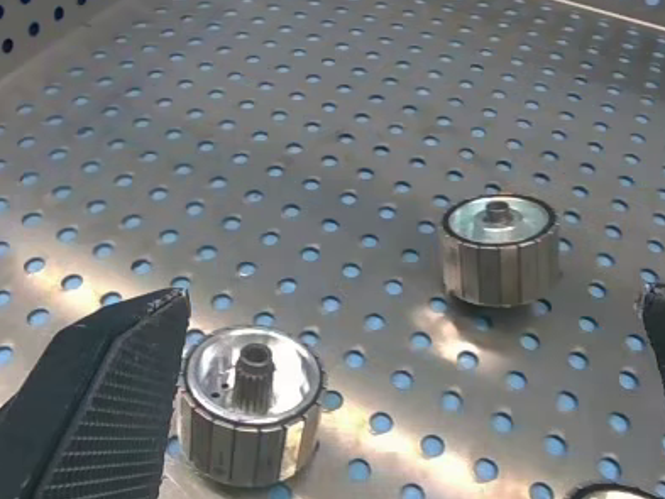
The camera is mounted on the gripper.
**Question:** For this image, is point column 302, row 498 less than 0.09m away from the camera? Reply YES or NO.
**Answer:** NO

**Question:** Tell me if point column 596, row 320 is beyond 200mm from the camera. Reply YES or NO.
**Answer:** YES

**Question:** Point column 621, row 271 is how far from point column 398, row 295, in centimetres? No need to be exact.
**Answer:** Close to 9cm.

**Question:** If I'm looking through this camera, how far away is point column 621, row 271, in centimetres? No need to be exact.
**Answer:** It's 25cm away.

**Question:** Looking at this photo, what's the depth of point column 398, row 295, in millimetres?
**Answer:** The camera is 238mm from point column 398, row 295.

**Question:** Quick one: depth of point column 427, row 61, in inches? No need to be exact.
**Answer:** It's 14in away.

